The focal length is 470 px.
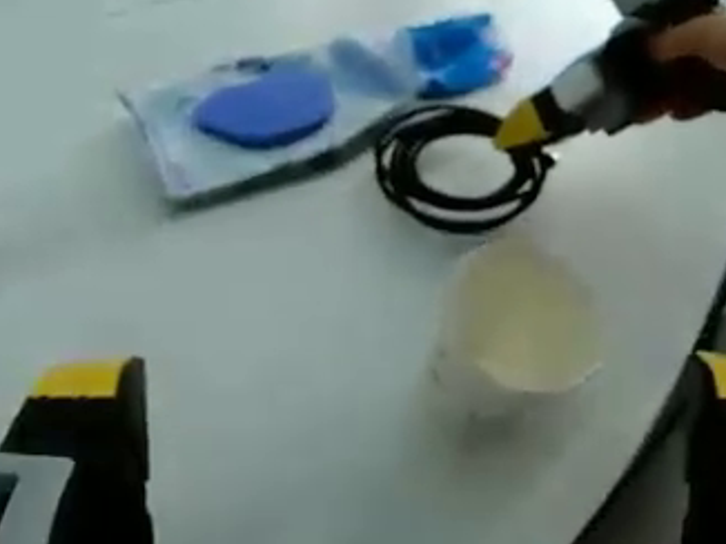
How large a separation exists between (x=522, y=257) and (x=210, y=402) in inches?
6.32

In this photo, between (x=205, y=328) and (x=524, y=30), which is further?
(x=524, y=30)

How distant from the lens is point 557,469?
0.22 meters

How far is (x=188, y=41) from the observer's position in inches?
14.69

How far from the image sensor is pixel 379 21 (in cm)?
45.1

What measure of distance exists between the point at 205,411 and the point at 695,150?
0.54 metres

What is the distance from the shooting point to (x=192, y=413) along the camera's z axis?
211 mm

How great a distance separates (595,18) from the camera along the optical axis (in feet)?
1.99

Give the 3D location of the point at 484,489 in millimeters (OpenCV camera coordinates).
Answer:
(55, 110, 212)

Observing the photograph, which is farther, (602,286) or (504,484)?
(602,286)

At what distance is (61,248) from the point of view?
241mm

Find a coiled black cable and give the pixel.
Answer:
(455,166)

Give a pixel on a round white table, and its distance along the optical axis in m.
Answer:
(239, 311), 0.246 m

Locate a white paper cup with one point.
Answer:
(511, 328)

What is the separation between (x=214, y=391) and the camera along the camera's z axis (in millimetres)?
219

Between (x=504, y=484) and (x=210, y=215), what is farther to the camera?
(x=210, y=215)

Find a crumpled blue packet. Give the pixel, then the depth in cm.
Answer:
(453, 52), 40.2 cm

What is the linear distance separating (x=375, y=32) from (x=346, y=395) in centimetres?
36.4

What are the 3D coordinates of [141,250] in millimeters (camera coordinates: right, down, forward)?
(-128, -7, 252)

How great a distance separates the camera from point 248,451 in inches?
8.13
